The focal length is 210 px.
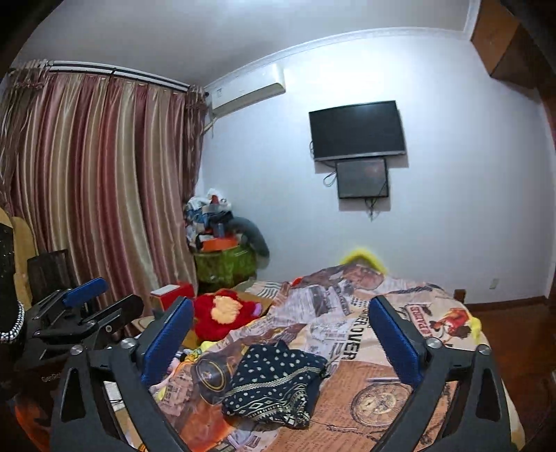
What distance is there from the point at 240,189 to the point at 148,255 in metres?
1.108

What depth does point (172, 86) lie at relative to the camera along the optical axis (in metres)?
1.729

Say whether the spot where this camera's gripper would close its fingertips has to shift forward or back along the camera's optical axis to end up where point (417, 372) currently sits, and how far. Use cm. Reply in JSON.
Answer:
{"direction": "back", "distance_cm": 6.9}

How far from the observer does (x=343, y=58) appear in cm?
136.6

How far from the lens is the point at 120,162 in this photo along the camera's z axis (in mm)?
1384

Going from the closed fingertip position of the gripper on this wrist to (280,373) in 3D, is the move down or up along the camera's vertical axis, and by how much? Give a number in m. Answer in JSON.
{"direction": "down", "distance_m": 0.281}

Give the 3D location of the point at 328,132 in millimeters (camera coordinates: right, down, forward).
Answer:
(388, -814, 1538)

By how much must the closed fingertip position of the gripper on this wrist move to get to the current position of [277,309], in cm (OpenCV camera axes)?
(-1.2, 26.1, 69.3)

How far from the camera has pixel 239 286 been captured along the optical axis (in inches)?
53.44

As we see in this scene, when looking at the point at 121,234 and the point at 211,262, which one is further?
the point at 211,262

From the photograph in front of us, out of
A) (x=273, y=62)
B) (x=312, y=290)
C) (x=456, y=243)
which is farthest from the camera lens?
(x=273, y=62)

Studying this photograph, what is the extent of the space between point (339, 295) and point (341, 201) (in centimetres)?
100.4

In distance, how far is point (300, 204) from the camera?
6.041ft

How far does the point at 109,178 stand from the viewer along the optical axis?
130.2 centimetres

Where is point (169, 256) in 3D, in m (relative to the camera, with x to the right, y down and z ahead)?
(-1.037, 0.197, 1.804)

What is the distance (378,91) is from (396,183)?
0.784 m

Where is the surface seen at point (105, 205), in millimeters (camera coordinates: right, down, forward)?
(-1403, -235, 1284)

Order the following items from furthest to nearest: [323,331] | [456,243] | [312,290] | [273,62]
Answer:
[273,62]
[456,243]
[312,290]
[323,331]

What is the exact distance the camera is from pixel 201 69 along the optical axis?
169.5 cm

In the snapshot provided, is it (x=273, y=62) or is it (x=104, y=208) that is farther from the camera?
(x=273, y=62)

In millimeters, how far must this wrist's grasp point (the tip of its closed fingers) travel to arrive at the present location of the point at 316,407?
402

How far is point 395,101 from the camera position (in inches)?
48.49

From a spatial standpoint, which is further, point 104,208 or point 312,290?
point 104,208

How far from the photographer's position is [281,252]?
2.011 meters

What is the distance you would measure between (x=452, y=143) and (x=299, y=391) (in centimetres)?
181.4

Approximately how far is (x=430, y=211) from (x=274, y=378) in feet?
5.128

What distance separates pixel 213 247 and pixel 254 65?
194.5 cm
